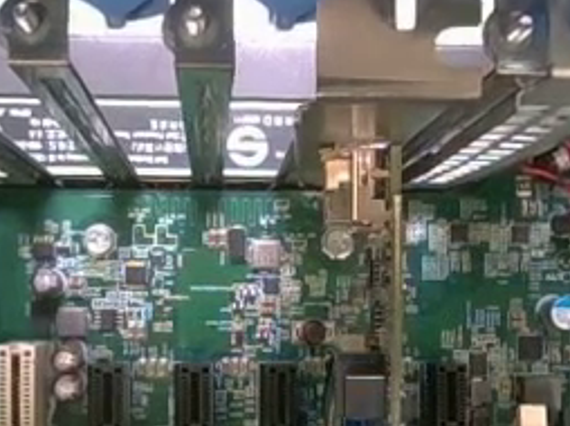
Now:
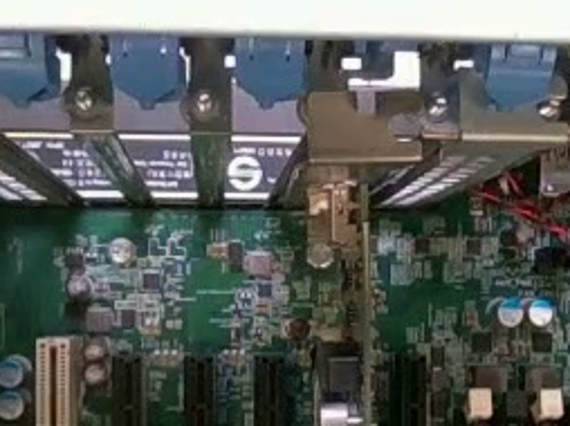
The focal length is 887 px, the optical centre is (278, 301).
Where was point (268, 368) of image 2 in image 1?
[276, 379]
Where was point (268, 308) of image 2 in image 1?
[275, 307]
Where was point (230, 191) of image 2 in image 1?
[230, 168]
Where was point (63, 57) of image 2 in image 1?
out of view
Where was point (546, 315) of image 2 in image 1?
out of view
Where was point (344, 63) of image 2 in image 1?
out of view
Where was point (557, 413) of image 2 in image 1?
out of view
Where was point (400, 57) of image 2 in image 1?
out of view
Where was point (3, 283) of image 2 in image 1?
out of view
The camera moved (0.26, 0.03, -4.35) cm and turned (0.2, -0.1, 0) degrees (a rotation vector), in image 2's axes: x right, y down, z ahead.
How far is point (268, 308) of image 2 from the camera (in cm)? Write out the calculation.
Match in image 1: (275, 307)
Lens distortion: small
Corrected for the turn = (275, 307) rotated by (-0.2, 0.1, 0) degrees = (277, 310)
Shift in x = 277 - 268 = 9 px, too small to triangulate
Depth ≈ 26.4 cm
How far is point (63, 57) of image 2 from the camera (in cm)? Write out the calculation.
Match in image 1: out of view, so can't triangulate
Depth ≈ 14.9 cm
